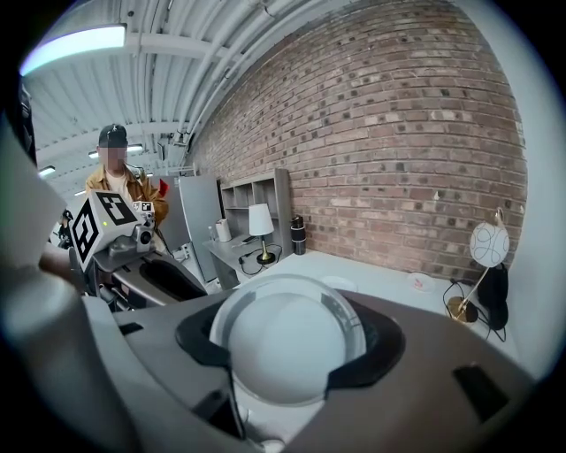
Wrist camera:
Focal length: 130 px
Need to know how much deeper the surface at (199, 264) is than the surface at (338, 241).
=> 82.8 cm, approximately.
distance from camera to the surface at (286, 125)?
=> The camera is 81.6 cm from the surface at (286, 125).
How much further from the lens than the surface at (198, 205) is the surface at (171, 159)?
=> The gap is 124.3 cm.
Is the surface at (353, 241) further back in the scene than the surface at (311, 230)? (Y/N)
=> N.
